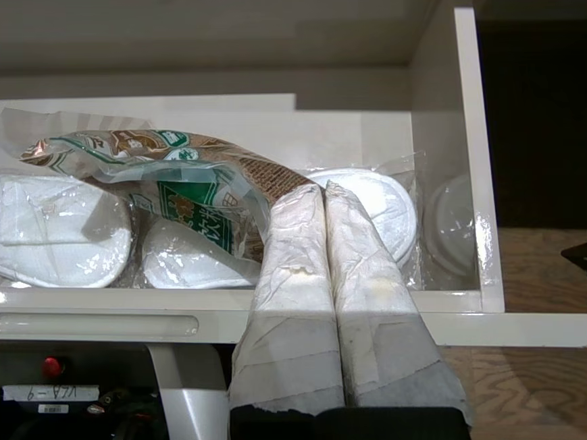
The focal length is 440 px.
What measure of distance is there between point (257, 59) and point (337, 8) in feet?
0.399

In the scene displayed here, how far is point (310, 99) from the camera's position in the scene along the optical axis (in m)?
0.486

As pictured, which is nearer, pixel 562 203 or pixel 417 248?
pixel 417 248

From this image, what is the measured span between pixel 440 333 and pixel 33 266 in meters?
0.374

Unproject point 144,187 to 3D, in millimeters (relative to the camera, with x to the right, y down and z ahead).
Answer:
(-102, -22, 296)

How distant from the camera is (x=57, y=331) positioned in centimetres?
27.5

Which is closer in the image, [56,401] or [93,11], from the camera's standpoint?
[93,11]

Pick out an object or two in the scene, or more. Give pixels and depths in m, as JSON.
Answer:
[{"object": "bag", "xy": [167, 177], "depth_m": 0.275}]

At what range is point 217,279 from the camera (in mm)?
413

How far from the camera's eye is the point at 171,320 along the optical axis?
270 millimetres

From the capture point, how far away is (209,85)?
1.628 feet

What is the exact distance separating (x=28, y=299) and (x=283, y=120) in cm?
30.4

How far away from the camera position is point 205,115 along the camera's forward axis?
48.6cm

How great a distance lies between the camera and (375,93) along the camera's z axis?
48.4 centimetres

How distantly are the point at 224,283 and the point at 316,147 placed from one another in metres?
0.176

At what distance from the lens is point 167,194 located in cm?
29.5

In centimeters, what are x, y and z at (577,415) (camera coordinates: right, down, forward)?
(51.1, 35.3, 78.8)

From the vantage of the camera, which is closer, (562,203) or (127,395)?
(127,395)
